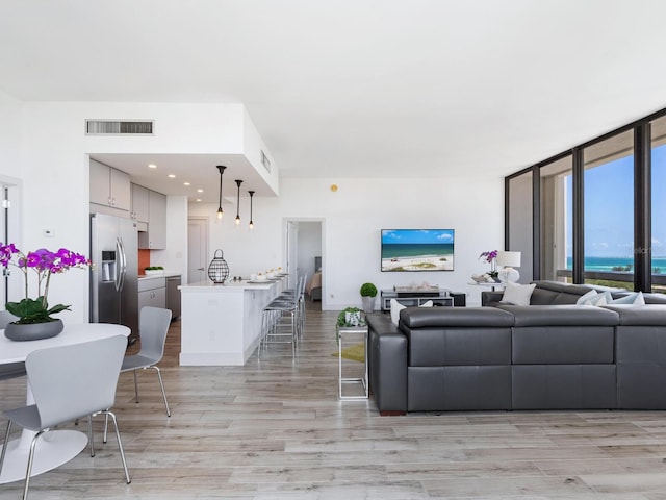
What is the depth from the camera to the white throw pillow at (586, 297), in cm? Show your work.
Edges: (577, 305), (598, 291)
True size parallel to the image plane ≈ 26.7 cm
Apparent size = √((598 − 577)² + (305 − 291)²) = 25 px
Focal length ≈ 360 px
Depth = focal length × true size / apparent size = 360 × 26.7 / 25 = 384.5 cm
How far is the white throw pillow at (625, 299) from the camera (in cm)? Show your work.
Edges: (608, 303), (645, 303)
True size parallel to the image plane ≈ 36.4 cm
Apparent size = 645 − 608 = 37 px
Depth = focal length × true size / apparent size = 360 × 36.4 / 37 = 354.2 cm
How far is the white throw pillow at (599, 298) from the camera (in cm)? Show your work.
Edges: (587, 303), (611, 296)
True size parallel to the image plane ≈ 25.1 cm
Apparent size = √((611 − 587)² + (303 − 296)²) = 25 px
Depth = focal length × true size / apparent size = 360 × 25.1 / 25 = 361.4 cm
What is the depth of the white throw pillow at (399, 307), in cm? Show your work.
Edges: (390, 304), (433, 305)
True size parallel to the image plane ≈ 38.8 cm
Apparent size = √((433 − 390)² + (305 − 304)²) = 43 px
Depth = focal length × true size / apparent size = 360 × 38.8 / 43 = 324.8 cm
